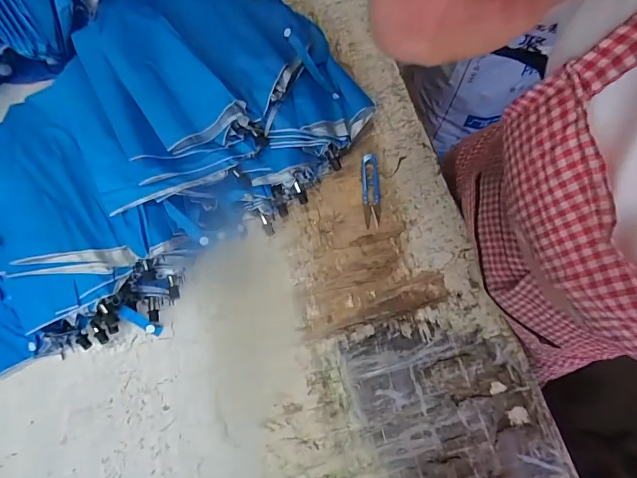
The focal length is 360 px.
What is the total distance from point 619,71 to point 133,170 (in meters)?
0.500

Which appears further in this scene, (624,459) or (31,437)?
(624,459)

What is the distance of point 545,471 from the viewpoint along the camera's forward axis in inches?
18.09

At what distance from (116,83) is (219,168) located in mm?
187

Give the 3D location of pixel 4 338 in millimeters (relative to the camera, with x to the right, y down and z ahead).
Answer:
(-447, 142, 518)

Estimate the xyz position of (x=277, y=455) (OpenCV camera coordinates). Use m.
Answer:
(-0.053, 0.283, 0.477)

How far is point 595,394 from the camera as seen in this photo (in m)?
1.166

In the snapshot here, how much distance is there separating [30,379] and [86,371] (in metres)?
0.077

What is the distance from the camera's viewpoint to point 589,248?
0.247 m

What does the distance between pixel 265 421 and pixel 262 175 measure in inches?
13.40

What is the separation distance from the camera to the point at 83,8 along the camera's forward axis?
1.947 feet

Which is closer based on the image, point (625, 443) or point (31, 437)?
point (31, 437)

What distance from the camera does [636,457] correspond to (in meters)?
1.026

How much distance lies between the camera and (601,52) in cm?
21.5

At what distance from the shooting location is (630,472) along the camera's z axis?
1.005 m

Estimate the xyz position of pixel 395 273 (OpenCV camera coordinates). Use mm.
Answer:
(112, 50, 529)

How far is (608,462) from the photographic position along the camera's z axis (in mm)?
1040

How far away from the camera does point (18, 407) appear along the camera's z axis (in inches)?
19.67

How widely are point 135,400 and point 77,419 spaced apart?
81mm

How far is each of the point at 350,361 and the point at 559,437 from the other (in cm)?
28.4

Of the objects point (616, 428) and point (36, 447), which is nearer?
point (36, 447)
